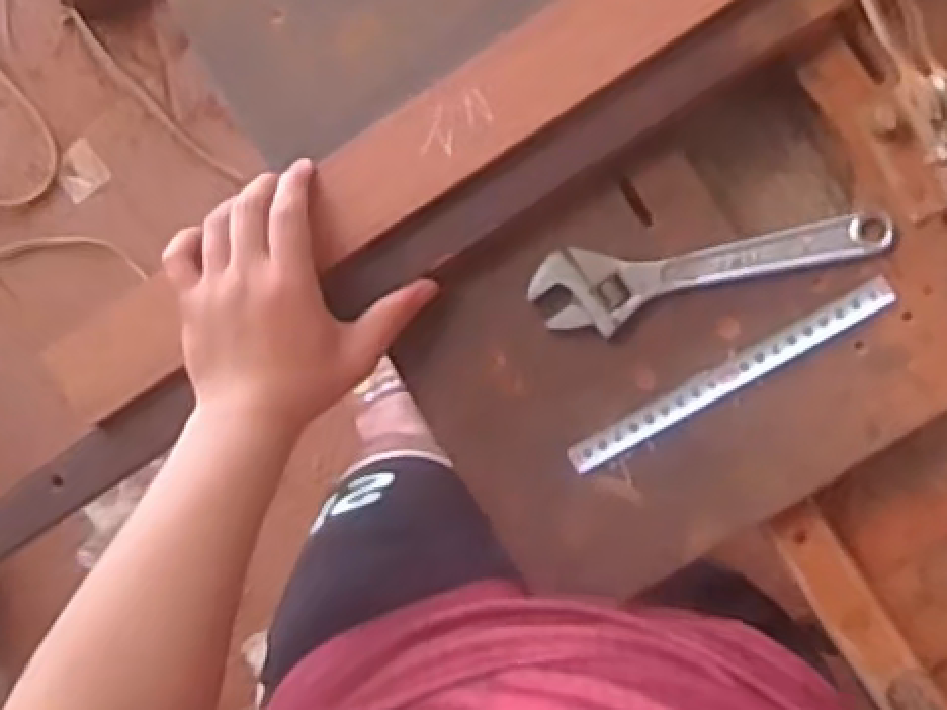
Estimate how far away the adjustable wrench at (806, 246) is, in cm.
65.9
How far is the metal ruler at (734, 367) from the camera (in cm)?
66.7
